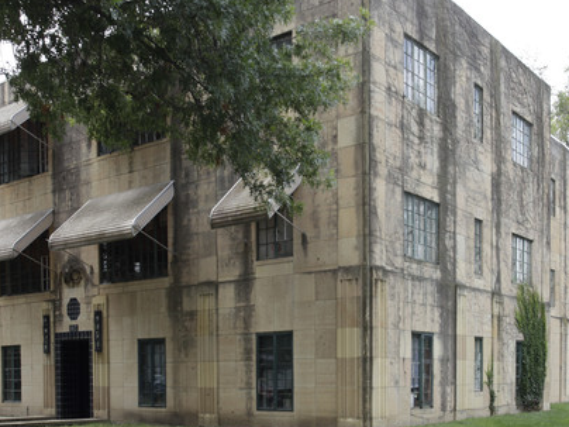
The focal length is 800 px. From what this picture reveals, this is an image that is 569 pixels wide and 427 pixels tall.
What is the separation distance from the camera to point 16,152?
26984 mm

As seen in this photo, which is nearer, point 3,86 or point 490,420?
point 490,420

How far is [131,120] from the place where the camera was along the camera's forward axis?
15589mm

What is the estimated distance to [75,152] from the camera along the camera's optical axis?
2434cm

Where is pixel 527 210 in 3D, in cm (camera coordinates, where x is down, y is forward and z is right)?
(-10, 2698, 815)

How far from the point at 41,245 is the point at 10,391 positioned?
501 cm

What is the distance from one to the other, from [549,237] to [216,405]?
1562 cm

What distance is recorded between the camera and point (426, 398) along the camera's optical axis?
64.3ft

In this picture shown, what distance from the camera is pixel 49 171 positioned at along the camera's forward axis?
25.2 meters

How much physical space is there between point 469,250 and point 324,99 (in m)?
10.1

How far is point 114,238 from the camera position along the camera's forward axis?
19.8 meters

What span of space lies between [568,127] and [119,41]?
35.9 m

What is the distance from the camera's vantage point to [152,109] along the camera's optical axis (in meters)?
15.5

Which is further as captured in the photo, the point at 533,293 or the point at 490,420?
the point at 533,293

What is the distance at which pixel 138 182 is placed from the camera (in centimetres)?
2215

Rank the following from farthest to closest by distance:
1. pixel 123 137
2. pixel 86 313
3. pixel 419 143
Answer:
pixel 86 313, pixel 419 143, pixel 123 137

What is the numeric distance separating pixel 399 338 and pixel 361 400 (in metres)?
2.04

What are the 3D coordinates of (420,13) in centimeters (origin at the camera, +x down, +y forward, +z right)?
(-512, 2047, 348)

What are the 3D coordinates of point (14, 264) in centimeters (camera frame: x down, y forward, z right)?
(169, 2663, -898)

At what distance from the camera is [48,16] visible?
13.4 m

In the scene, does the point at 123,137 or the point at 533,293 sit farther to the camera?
the point at 533,293

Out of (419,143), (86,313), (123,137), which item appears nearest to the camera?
(123,137)

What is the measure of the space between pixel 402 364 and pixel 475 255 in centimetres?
579
